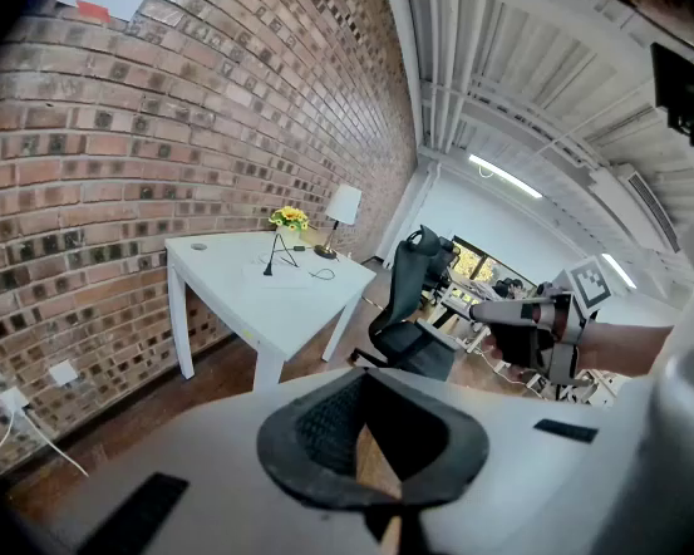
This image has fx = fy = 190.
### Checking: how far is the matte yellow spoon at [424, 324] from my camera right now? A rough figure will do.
I don't see a matte yellow spoon.

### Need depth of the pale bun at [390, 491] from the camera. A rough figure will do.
This photo doesn't show any pale bun.

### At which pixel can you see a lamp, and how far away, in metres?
[340, 219], 0.9 metres

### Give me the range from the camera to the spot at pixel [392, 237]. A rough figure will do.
Around 3.8 metres

